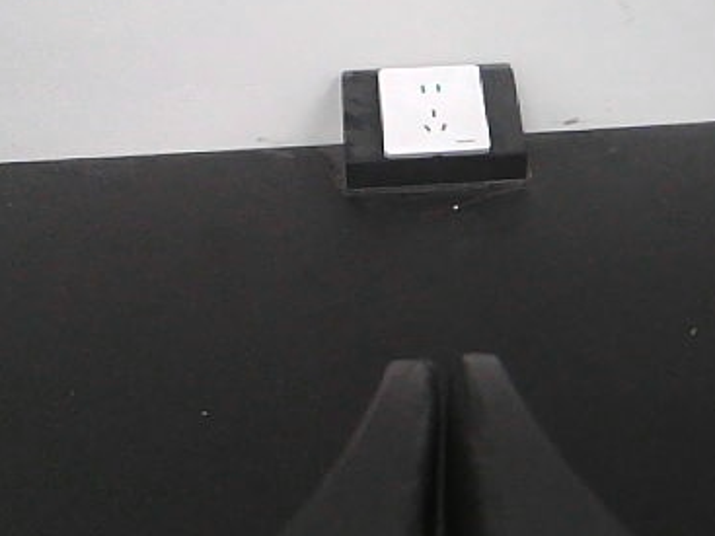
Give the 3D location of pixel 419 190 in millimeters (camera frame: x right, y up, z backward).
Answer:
(50, 62, -762)

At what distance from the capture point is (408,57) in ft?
2.66

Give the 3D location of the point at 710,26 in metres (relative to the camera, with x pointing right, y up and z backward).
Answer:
(0.307, 0.210, -0.803)

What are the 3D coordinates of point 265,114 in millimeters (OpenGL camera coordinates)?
(-79, 134, -834)

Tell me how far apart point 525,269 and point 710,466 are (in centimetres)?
20.3

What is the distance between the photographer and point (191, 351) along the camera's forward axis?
0.60 meters

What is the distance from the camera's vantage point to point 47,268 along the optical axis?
68.9cm

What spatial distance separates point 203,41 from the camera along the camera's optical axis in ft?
2.61

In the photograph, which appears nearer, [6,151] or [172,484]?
[172,484]

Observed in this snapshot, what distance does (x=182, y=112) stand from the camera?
829mm

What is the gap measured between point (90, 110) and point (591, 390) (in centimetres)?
49.6

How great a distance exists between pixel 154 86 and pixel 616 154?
39.4 cm

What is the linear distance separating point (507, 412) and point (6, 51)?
77.7cm

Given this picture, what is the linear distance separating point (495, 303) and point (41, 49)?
1.423 feet

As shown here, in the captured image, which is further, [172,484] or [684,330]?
[684,330]

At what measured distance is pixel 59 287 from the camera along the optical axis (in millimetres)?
666

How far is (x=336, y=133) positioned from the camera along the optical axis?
2.779 ft

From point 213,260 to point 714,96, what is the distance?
47.4cm

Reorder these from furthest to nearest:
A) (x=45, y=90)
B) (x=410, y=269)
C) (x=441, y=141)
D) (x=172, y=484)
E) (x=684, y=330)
(x=45, y=90) > (x=441, y=141) > (x=410, y=269) > (x=684, y=330) > (x=172, y=484)

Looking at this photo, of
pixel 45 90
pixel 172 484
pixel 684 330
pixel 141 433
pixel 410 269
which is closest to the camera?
pixel 172 484

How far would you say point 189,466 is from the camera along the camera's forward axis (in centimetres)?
51.6

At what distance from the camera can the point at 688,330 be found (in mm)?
585

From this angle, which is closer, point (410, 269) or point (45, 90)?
point (410, 269)
